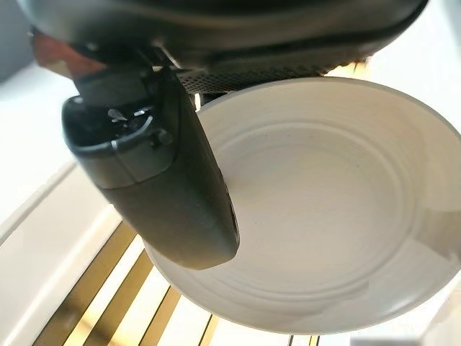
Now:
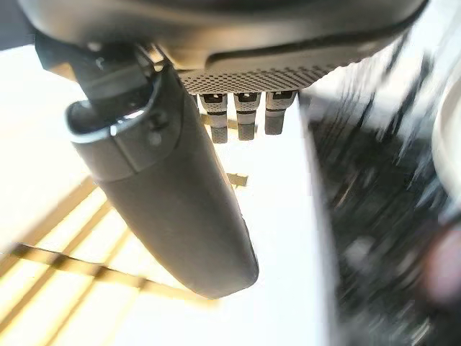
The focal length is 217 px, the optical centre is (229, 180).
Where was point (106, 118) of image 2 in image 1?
on the gripper
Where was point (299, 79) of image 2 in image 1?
on the gripper
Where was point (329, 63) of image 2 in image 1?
on the gripper
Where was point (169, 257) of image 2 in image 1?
on the gripper
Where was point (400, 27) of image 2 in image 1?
on the gripper
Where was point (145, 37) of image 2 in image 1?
on the gripper
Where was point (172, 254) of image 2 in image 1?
on the gripper
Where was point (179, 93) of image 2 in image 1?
on the gripper
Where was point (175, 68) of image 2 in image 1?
on the gripper
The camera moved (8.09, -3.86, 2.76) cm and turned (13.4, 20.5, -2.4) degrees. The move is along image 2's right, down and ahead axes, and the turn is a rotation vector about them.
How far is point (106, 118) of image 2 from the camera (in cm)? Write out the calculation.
In image 1: it moves with the camera, so can't triangulate
Estimated depth ≈ 5.2 cm
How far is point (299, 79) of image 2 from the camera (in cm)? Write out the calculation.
In image 1: it moves with the camera, so can't triangulate
Estimated depth ≈ 7.7 cm
